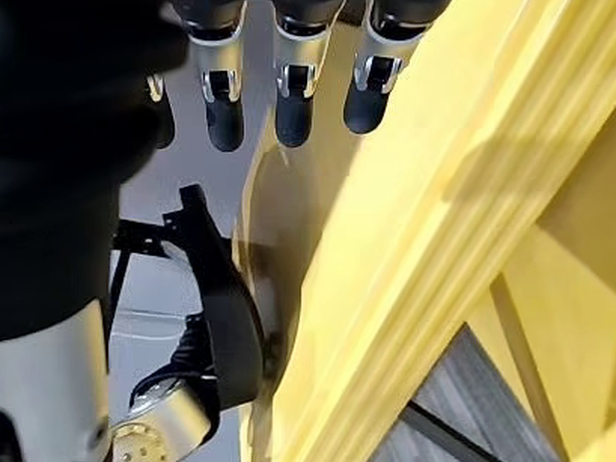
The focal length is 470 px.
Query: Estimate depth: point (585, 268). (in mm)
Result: ~597 mm
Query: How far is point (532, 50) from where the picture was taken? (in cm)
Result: ~20.9 cm
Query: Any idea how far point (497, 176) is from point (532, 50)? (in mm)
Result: ~59 mm
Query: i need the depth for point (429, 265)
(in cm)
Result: ~26.7 cm
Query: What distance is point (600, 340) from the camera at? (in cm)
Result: ~57.9 cm
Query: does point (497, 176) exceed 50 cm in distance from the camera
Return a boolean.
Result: false
